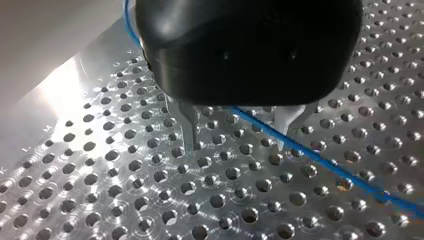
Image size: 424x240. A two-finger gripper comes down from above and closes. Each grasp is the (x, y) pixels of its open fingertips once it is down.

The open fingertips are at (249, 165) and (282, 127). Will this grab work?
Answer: Yes

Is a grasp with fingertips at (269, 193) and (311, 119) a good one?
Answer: Yes

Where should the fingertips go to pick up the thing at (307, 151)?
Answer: [[274, 170], [295, 131]]

